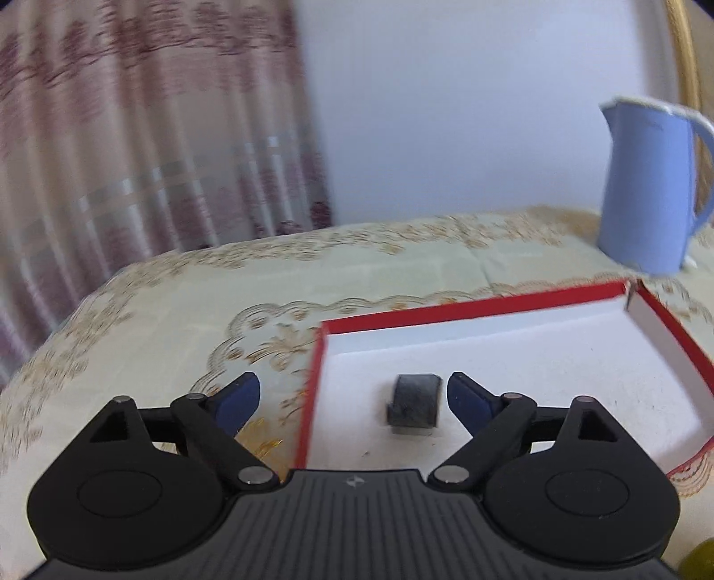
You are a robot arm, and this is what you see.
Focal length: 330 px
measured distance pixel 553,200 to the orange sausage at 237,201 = not in frame
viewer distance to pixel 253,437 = 8.8 inches
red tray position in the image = 468,307
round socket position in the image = not found
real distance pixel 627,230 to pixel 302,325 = 17.1 inches
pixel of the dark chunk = 414,403
